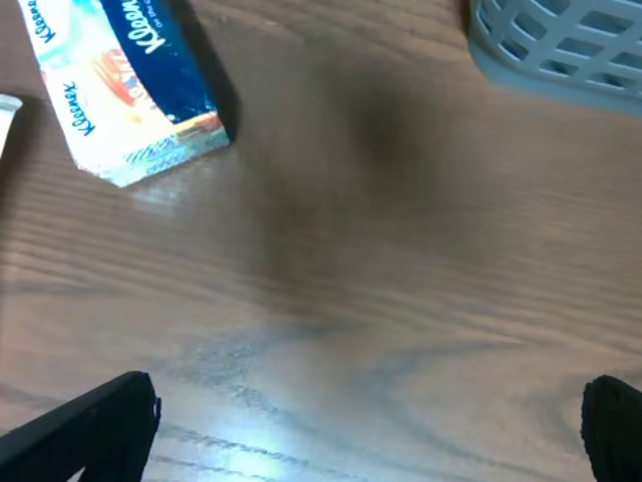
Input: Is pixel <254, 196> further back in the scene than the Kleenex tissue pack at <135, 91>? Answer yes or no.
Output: Yes
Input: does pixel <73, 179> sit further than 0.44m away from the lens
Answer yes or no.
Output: No
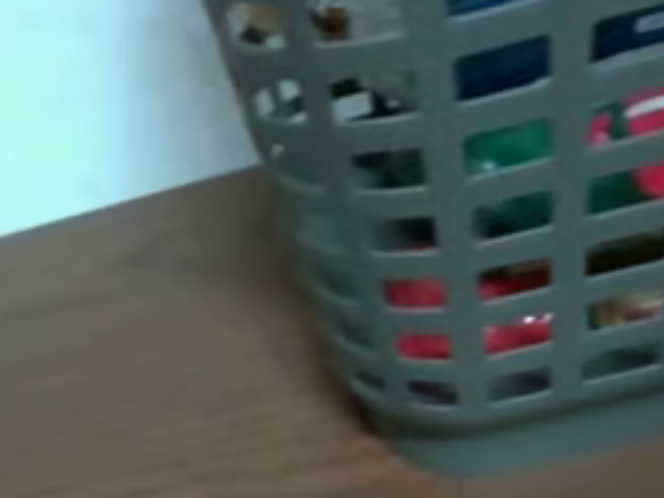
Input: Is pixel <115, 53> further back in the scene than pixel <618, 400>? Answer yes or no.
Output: Yes
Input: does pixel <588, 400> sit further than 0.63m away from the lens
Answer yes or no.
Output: No
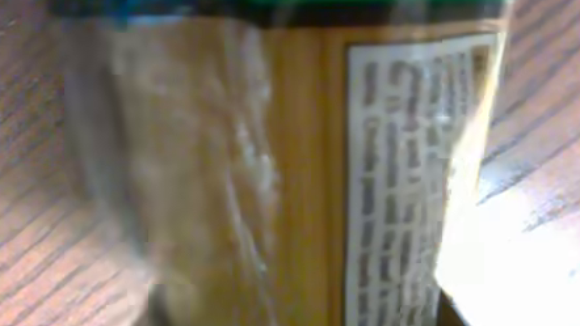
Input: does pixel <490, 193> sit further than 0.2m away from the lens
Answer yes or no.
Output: No
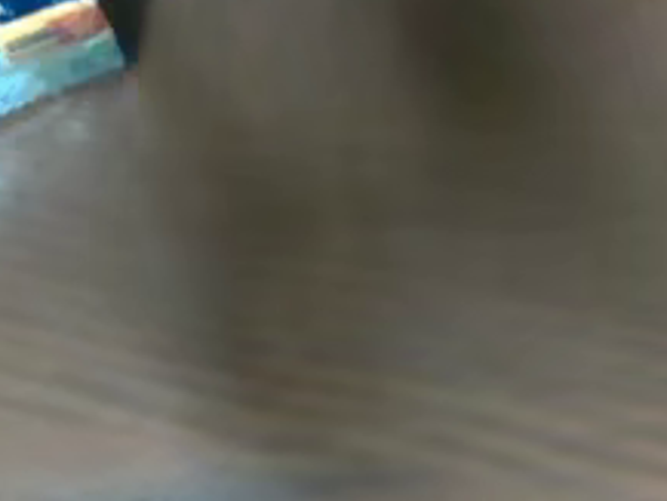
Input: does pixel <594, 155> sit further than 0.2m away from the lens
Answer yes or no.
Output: Yes
